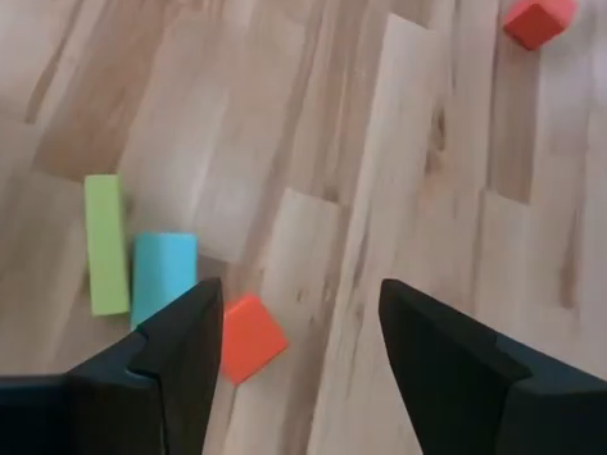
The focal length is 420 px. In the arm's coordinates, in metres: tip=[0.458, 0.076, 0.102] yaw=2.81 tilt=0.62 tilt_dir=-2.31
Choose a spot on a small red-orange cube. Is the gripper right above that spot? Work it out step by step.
Small red-orange cube: at (250, 339)
Spot straight below the gripper: (246, 308)
Error right in the image ≈ 0.002 m
Error up in the image ≈ -0.013 m
Image right, in the arm's axes = (cos(yaw), sin(yaw)) = (cos(2.81), sin(2.81)) = (-0.946, 0.326)
Image up, in the arm's axes = (-sin(yaw), cos(yaw)) = (-0.326, -0.946)
Move = error right × image right + error up × image up = 0.002 × (-0.946, 0.326) + (-0.013) × (-0.326, -0.946) = (0.002, 0.013) m
Target = tip + move = (0.458, 0.076) + (0.002, 0.013) = (0.460, 0.089) m
Length of the move = √(0.002² + 0.013²) = 0.013 m
Lined up (within 0.02 m)? 0.013 < 0.02, so yes
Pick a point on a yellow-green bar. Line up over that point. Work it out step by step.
Yellow-green bar: at (103, 260)
Spot straight below the gripper: (246, 308)
Error right in the image ≈ -0.063 m
Error up in the image ≈ 0.020 m
Image right, in the arm's axes = (cos(yaw), sin(yaw)) = (cos(2.81), sin(2.81)) = (-0.946, 0.326)
Image up, in the arm's axes = (-sin(yaw), cos(yaw)) = (-0.326, -0.946)
Move = error right × image right + error up × image up = -0.063 × (-0.946, 0.326) + 0.020 × (-0.326, -0.946) = (0.053, -0.039) m
Target = tip + move = (0.458, 0.076) + (0.053, -0.039) = (0.511, 0.037) m
Length of the move = √(0.053² + (-0.039)²) = 0.066 m
Already lined up (within 0.02 m)? 0.066 ≥ 0.02, so no
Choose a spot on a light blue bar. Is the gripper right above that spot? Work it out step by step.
Light blue bar: at (163, 278)
Spot straight below the gripper: (246, 308)
Error right in the image ≈ -0.037 m
Error up in the image ≈ 0.014 m
Image right, in the arm's axes = (cos(yaw), sin(yaw)) = (cos(2.81), sin(2.81)) = (-0.946, 0.326)
Image up, in the arm's axes = (-sin(yaw), cos(yaw)) = (-0.326, -0.946)
Move = error right × image right + error up × image up = -0.037 × (-0.946, 0.326) + 0.014 × (-0.326, -0.946) = (0.030, -0.025) m
Target = tip + move = (0.458, 0.076) + (0.030, -0.025) = (0.488, 0.051) m
Length of the move = √(0.030² + (-0.025)²) = 0.039 m
Lined up (within 0.02 m)? 0.039 ≥ 0.02, so no
